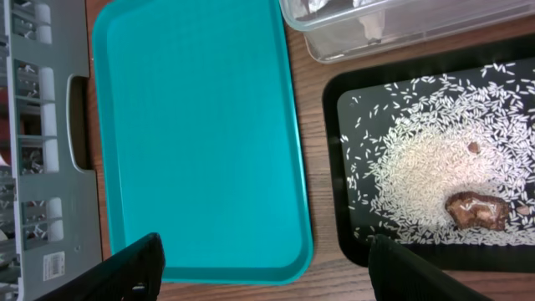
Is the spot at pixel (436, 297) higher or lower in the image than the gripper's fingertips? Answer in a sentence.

The spot at pixel (436, 297) is lower in the image.

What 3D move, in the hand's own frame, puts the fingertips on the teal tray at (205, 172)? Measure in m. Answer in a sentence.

Using the gripper's own axes, the move from the fingertips to the teal tray at (205, 172) is 0.081 m left, 0.106 m down and 0.242 m forward.

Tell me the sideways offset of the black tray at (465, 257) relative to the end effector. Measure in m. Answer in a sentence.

With respect to the gripper tips, the lateral displacement of the black tray at (465, 257) is 0.187 m right.

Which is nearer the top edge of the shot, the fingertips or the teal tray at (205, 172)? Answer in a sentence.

The teal tray at (205, 172) is closer to the top edge than the fingertips.

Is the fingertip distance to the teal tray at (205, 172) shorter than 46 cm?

Yep

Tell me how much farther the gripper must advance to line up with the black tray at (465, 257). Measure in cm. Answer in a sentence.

Projected onto the approach axis, the distance from the fingertips to the black tray at (465, 257) comes to 11.6 cm.

